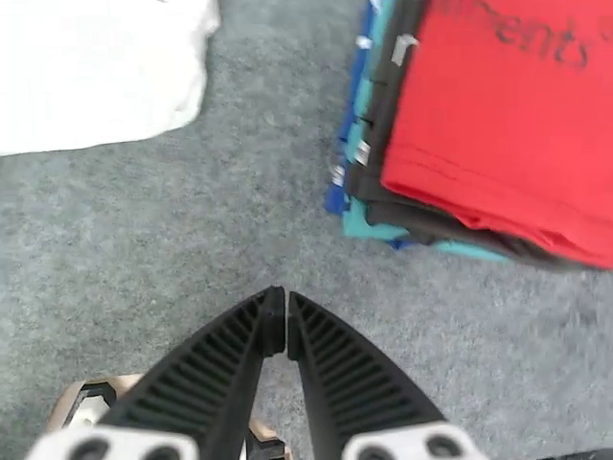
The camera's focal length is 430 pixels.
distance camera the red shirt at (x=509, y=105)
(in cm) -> About 19.1 centimeters.
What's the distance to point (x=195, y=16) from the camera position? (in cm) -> About 22.0 centimeters.
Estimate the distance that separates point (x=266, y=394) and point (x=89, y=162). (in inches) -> About 6.5 inches.
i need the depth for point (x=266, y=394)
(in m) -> About 0.264 meters.
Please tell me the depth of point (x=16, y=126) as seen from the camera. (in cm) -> About 22.0 centimeters.
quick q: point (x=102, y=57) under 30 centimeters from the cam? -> Yes.
